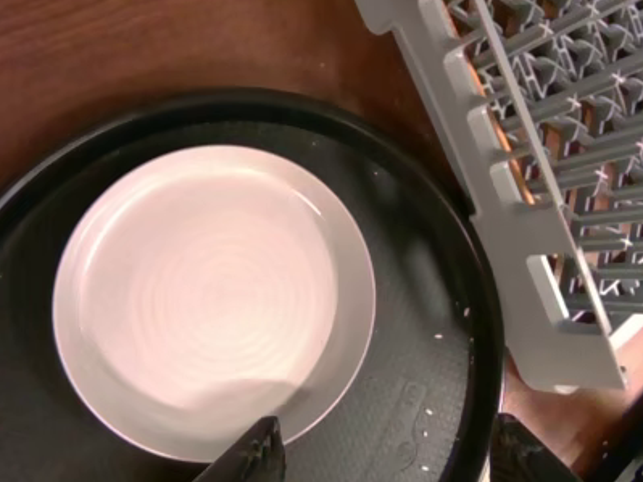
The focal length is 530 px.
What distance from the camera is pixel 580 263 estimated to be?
321 millimetres

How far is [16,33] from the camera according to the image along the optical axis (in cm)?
31.4

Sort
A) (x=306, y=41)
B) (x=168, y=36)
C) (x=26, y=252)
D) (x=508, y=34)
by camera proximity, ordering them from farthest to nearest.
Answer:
(x=508, y=34), (x=306, y=41), (x=168, y=36), (x=26, y=252)

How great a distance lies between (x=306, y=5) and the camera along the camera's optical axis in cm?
37.6

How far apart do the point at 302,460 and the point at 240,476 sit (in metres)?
0.30

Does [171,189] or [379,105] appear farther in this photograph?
[379,105]

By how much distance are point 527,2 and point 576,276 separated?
0.23 metres

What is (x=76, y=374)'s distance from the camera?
0.967ft

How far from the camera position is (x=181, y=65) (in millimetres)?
343

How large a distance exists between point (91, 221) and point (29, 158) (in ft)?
0.16

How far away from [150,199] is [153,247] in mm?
29

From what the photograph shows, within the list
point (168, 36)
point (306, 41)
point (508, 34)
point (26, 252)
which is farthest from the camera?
point (508, 34)

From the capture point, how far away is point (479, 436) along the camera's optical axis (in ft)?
1.29

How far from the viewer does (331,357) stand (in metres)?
0.36

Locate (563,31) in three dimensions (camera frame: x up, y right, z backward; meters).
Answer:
(0.184, 0.211, -0.438)

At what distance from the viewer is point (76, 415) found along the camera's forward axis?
0.31m

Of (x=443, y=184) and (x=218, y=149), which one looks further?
(x=443, y=184)

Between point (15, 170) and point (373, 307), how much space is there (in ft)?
0.73

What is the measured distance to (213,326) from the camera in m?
0.34

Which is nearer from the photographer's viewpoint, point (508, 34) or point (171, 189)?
point (171, 189)

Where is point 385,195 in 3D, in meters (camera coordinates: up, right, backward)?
(0.033, 0.049, -0.386)

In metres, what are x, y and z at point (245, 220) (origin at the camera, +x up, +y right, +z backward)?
(0.013, -0.047, -0.346)

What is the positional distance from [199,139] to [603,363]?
12.28 inches
